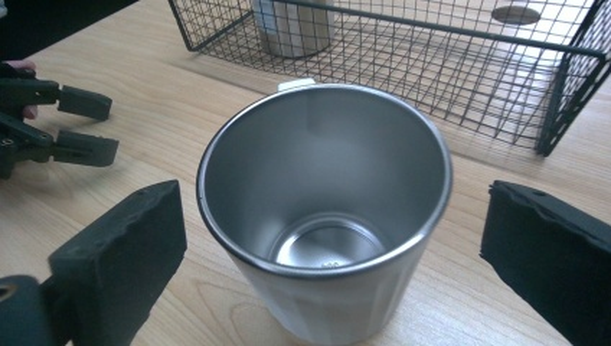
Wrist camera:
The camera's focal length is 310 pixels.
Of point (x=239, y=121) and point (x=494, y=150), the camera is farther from point (x=494, y=150).
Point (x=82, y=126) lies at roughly 31.2 cm from the camera.
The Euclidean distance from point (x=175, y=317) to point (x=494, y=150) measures 24.3 cm.
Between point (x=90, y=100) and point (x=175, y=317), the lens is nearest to point (x=175, y=317).
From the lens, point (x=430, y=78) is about 29.3 cm away.
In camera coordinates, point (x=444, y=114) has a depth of 26.3 cm.
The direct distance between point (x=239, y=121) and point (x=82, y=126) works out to 26.7 cm.
